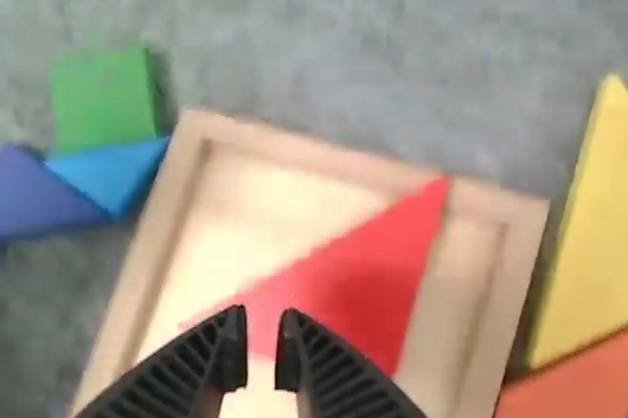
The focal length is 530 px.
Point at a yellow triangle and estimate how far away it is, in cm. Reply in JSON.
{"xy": [594, 250], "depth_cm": 15.6}
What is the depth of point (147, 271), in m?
0.172
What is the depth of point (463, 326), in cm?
16.3
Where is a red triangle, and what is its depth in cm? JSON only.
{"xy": [350, 280], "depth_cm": 16.5}
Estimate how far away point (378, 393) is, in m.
0.096
